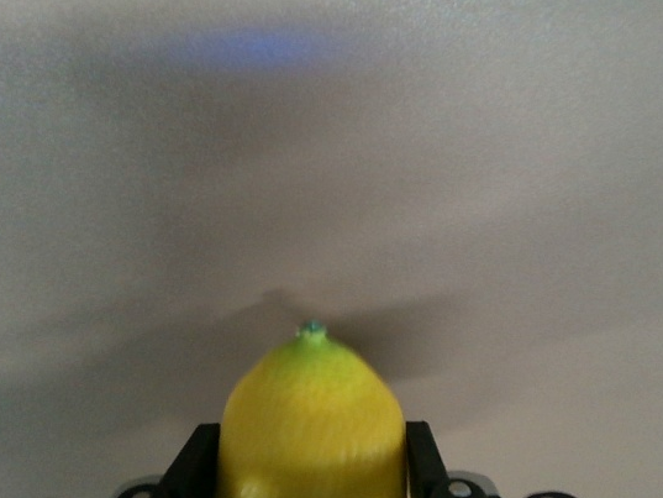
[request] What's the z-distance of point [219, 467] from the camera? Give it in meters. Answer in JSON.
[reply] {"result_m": 0.131}
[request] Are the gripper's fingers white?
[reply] No, they are black.
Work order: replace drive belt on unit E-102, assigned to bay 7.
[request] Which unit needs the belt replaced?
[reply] E-102
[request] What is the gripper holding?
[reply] A yellow lemon
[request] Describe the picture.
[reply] A yellow lemon with a greenish stem end sits between two black gripper fingers in front of a plain grayish surface with soft shadows and a bluish glow.
